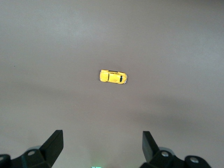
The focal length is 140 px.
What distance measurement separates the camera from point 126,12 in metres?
0.51

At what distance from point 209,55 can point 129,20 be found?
340 millimetres

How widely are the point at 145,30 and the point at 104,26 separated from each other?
15.7cm

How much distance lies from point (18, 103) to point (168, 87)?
0.67 meters

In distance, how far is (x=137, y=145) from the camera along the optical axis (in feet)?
2.03

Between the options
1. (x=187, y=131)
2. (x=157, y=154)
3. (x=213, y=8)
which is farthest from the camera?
(x=187, y=131)

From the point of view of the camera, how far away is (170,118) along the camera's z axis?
579mm

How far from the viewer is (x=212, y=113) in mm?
561

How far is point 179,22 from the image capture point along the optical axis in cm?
50.1

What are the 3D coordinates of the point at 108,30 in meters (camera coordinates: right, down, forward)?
(-0.018, -0.209, 0.526)

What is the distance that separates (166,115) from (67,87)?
0.44 metres

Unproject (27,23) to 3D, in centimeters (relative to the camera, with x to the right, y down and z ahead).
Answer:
(-34.3, -24.8, 54.1)

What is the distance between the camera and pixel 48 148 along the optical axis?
0.12m

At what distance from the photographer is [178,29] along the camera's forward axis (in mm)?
506

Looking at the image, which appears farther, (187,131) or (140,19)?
(187,131)

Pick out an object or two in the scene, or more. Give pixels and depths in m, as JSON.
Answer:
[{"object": "car", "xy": [113, 76], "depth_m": 0.525}]

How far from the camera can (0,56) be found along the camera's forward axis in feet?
1.90

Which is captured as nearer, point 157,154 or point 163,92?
point 157,154
